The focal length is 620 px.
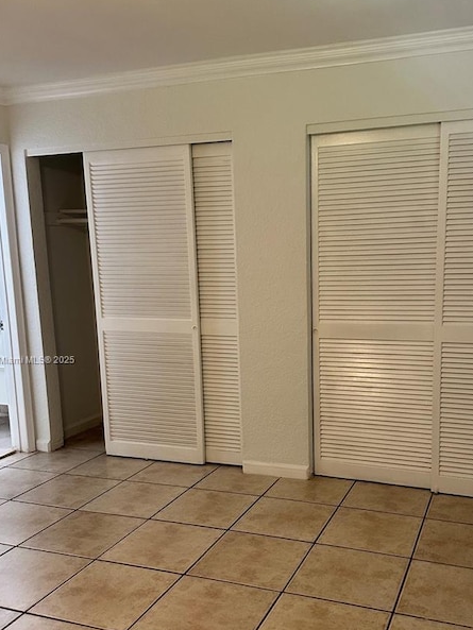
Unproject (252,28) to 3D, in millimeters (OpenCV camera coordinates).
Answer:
(81, -1365, 3078)

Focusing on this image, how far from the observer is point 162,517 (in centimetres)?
327

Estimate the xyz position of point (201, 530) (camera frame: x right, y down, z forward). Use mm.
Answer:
(-178, 1095, 3096)

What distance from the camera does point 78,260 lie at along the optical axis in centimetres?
498

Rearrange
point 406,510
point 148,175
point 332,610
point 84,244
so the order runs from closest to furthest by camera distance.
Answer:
point 332,610, point 406,510, point 148,175, point 84,244

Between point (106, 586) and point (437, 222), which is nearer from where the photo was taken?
point (106, 586)

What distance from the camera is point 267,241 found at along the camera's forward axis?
3.67m

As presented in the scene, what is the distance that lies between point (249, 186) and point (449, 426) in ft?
5.85

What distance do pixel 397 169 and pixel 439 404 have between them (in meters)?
1.31

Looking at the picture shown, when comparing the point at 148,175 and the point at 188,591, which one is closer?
the point at 188,591

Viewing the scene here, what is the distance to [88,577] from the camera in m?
2.68

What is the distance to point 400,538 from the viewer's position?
2898mm

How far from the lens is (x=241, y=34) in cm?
317

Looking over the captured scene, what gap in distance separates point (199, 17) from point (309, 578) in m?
2.55

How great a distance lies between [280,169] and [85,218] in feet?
6.53

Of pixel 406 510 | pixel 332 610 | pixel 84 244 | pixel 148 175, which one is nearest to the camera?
pixel 332 610

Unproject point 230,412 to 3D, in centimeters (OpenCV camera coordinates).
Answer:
(-4, 63, 397)

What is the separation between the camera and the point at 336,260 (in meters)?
3.58

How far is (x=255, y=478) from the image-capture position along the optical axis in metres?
3.77

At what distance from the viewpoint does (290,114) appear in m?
3.53

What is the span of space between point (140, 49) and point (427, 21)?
146cm

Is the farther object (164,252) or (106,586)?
(164,252)

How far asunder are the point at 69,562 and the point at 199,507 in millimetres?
794
